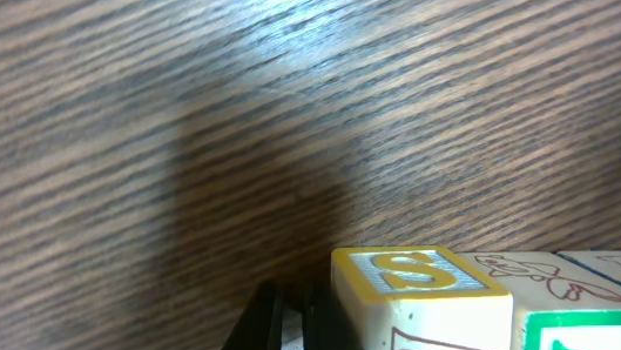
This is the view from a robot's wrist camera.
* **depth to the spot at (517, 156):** 10.0 cm
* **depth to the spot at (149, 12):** 8.3 cm
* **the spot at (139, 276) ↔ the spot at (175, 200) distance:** 2.2 cm
